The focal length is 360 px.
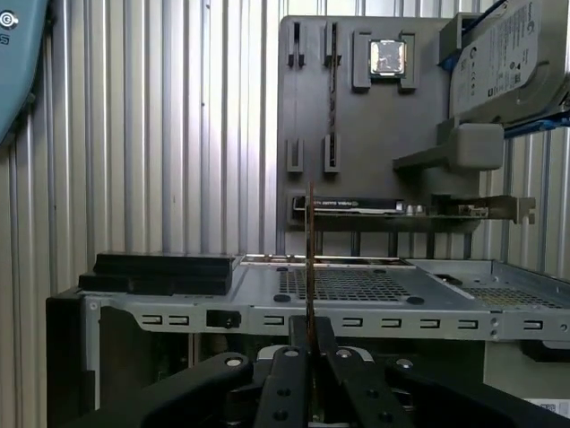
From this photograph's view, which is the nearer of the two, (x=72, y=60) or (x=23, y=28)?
(x=23, y=28)

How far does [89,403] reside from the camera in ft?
0.67

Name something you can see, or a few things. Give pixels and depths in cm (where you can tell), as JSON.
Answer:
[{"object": "expansion card", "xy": [355, 205], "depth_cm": 28.7}, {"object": "ram", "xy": [308, 258]}]

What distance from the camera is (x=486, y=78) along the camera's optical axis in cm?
29.1

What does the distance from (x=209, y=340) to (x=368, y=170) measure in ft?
0.77

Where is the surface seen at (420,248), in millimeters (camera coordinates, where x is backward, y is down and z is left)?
(-368, 36, -142)

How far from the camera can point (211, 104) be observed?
360 mm

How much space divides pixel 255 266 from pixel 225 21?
0.817 feet

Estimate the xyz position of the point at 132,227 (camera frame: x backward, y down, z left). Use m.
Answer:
(-0.365, 0.014, 0.158)

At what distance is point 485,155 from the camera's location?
0.22 meters

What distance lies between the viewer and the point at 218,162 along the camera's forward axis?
0.36m

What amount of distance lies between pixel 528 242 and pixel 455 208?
0.12 meters

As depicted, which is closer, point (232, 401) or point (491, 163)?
point (232, 401)

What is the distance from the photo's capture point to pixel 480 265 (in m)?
0.36

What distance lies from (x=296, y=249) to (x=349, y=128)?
134 mm

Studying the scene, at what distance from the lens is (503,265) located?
347 mm

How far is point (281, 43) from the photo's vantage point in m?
0.35

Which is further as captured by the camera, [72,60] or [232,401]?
[72,60]
